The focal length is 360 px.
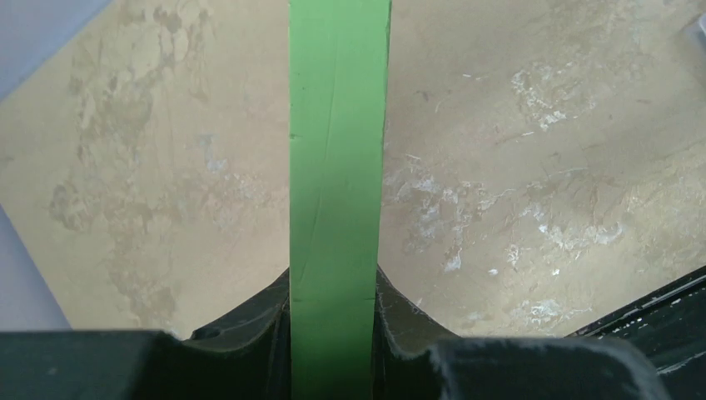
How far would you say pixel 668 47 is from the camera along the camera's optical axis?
0.39 metres

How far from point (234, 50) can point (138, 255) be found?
0.32 meters

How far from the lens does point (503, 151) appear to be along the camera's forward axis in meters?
0.42

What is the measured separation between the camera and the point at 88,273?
0.53 m

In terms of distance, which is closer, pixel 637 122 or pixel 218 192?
pixel 637 122

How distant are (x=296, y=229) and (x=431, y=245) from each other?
14.87 inches

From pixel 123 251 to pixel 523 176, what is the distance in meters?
0.56

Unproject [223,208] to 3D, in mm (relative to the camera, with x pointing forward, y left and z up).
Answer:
(487, 184, -8)

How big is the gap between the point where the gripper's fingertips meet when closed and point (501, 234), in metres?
0.33

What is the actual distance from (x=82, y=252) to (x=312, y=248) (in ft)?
2.01

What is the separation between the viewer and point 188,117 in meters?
0.49

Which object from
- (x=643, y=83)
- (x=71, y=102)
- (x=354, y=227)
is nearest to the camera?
(x=354, y=227)

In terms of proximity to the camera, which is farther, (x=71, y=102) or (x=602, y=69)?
(x=71, y=102)

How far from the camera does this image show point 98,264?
0.53 m

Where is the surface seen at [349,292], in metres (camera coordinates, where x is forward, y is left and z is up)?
(0.084, 0.002, -0.021)

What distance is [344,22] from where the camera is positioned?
0.07 metres

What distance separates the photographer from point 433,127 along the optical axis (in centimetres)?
43.4

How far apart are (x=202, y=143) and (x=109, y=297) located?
0.905 feet

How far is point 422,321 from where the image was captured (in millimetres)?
82

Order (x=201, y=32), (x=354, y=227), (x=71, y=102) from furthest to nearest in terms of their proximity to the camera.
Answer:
(x=71, y=102)
(x=201, y=32)
(x=354, y=227)

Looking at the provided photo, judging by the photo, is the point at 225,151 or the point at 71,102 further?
the point at 71,102

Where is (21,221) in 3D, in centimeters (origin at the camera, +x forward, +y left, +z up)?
(55.2, 52.6, -2.8)

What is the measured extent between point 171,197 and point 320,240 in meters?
0.49

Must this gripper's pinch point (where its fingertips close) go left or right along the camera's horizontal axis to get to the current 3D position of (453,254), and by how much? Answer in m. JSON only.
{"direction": "right", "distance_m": 0.124}

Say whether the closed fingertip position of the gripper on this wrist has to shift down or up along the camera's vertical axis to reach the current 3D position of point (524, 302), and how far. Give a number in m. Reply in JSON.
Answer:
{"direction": "down", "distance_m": 0.094}

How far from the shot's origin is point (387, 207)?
44.9 cm

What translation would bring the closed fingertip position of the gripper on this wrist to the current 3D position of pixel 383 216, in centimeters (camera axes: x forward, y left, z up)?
(30.2, -3.9, 0.8)
